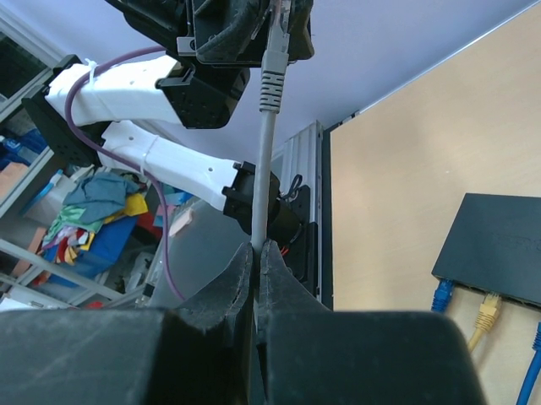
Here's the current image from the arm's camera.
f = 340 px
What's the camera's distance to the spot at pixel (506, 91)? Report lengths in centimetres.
42.3 cm.
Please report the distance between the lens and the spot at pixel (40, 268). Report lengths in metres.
1.936 m.
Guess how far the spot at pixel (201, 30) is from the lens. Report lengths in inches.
7.2 in.
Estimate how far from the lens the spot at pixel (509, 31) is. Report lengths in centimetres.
47.8 cm.
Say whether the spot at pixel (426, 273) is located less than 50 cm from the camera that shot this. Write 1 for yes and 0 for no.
1
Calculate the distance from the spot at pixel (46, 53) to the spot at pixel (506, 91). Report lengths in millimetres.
804 mm.
